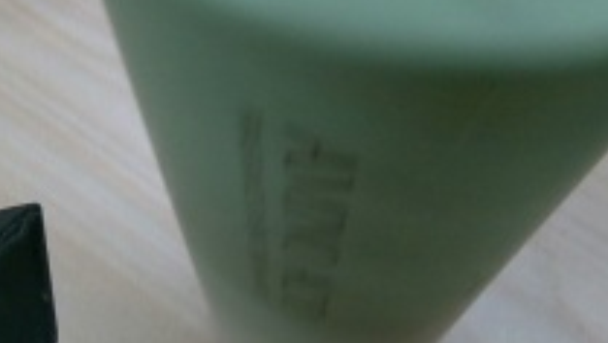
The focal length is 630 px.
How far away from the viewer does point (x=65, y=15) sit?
~0.287 m
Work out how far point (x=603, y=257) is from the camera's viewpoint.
~0.237 m
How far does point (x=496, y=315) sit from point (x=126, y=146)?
~0.155 m
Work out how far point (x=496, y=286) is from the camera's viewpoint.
~0.230 m
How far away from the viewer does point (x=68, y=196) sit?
~0.242 m
